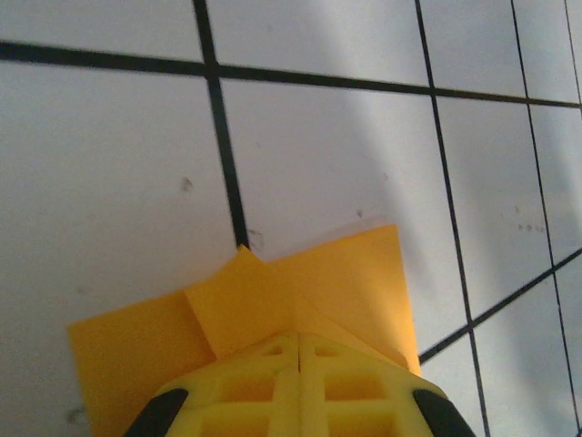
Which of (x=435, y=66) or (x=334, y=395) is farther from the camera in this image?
(x=435, y=66)

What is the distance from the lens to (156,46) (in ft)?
0.270

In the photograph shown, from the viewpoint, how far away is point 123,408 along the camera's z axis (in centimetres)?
7.2

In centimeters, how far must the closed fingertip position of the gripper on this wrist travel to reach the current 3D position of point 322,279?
2.1

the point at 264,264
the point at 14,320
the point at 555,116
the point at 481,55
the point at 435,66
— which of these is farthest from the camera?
the point at 555,116

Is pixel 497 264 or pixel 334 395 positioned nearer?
pixel 334 395

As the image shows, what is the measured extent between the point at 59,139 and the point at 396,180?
0.339 ft

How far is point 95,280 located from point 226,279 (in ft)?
0.093

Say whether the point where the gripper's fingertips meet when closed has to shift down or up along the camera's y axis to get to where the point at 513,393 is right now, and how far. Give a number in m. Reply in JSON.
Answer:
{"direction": "down", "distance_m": 0.048}

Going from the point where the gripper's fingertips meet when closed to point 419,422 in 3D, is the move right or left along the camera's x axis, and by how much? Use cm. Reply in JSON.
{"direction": "right", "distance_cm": 1.9}

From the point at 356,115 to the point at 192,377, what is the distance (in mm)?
93

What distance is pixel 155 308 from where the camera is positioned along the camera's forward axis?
0.254ft

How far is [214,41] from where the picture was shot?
0.299 ft

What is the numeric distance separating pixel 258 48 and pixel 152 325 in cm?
7.6

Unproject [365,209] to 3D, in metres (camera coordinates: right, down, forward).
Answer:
(0.025, -0.004, 0.119)

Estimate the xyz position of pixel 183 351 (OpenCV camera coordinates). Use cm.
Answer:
(-2.3, 2.9, 7.9)

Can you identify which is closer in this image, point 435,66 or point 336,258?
point 336,258

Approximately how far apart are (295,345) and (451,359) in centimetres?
9.0

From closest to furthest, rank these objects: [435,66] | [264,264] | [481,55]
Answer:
[264,264], [435,66], [481,55]

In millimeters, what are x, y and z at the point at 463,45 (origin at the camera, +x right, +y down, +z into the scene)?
(82, -82, 168)

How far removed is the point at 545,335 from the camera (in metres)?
0.196

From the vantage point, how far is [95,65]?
0.075 m

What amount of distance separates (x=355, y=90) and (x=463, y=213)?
0.075 metres

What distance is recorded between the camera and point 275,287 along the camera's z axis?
0.305 ft

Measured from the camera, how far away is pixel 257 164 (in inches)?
3.78

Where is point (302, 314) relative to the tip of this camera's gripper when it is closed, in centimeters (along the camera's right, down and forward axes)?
(0.2, -0.9, 0.3)

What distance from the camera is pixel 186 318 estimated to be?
8.0 cm
